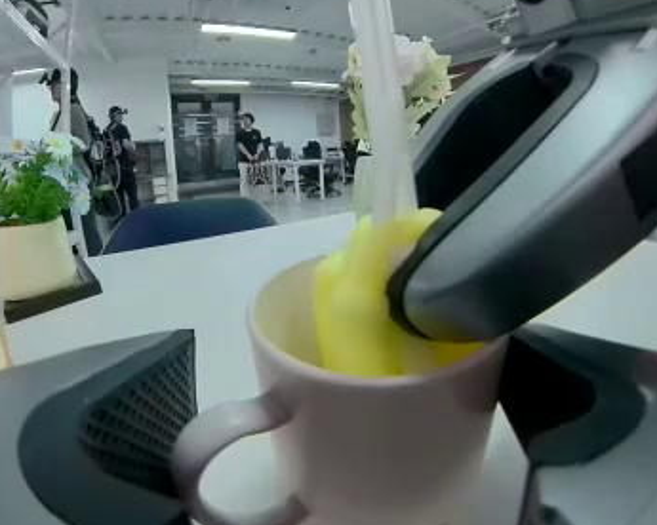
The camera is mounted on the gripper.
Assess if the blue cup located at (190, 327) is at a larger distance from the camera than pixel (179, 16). no blue cup in view
